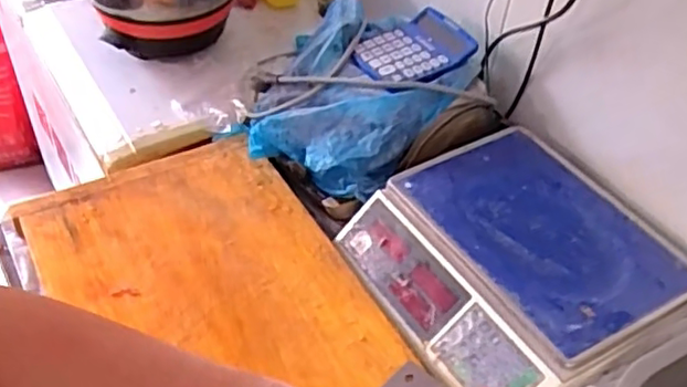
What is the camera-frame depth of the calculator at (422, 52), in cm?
94.6
